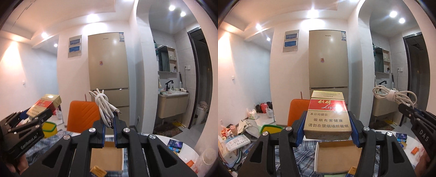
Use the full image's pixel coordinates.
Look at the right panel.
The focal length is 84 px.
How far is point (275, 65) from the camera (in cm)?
140.9
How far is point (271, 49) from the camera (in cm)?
133.5
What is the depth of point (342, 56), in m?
1.020
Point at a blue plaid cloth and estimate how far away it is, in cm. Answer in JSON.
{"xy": [304, 151], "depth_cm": 33.7}
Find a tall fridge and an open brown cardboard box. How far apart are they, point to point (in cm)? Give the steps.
Tall fridge: at (328, 61), depth ≈ 101.4 cm
Open brown cardboard box: at (337, 158), depth ≈ 29.7 cm
Difference in the image plane ≈ 68.6 cm
Depth difference = 101.4 − 29.7 = 71.7 cm
Distance = √(difference in the image plane² + depth difference²) = √(68.6² + 71.7²) = 99.2 cm
